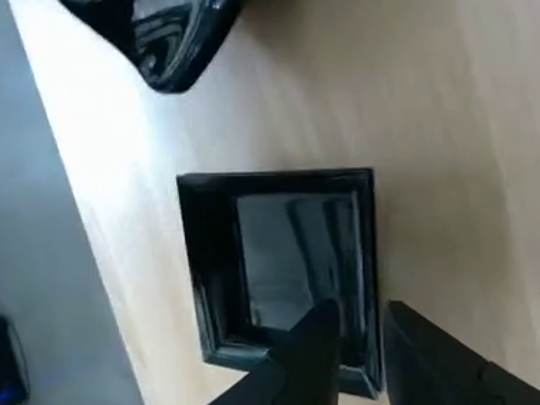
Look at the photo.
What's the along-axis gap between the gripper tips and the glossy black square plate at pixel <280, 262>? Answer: Around 28 millimeters to go.
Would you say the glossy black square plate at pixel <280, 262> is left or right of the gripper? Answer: I'd say left.
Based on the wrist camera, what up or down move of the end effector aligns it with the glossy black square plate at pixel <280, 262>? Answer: Shift 4 millimeters up to line up.
